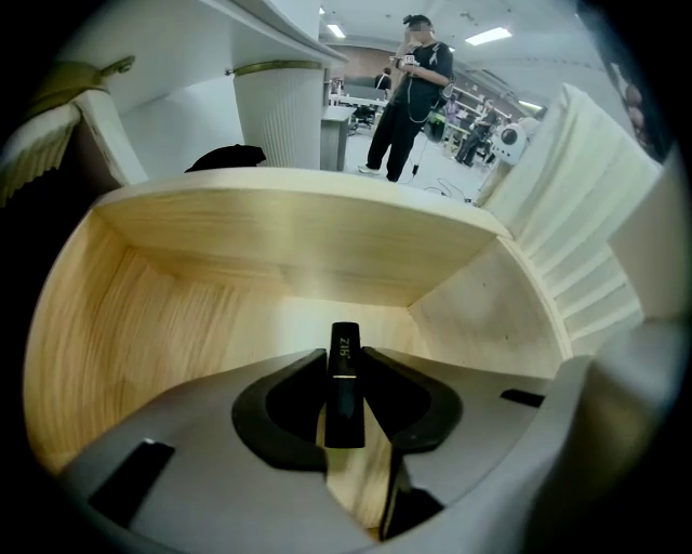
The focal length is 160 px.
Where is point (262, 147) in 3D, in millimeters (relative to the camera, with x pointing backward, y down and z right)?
(-415, -403, -260)

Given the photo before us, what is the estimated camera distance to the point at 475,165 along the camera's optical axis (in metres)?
2.780

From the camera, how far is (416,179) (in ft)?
5.902

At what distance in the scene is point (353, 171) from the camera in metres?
1.721

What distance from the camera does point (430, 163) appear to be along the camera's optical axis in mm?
2194

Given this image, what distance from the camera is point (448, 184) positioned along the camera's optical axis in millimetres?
1874

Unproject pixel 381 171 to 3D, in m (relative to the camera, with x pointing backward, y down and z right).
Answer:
(-1.778, -1.243, 0.465)

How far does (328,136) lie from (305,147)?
0.806 m

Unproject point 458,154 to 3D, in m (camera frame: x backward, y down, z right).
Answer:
(-2.549, -2.516, 2.452)

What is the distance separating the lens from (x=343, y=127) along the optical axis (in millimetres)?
1027

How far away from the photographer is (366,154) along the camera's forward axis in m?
2.049

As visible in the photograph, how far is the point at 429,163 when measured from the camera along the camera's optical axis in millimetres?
2189

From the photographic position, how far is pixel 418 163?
2099 mm

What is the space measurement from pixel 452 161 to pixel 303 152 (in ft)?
11.816
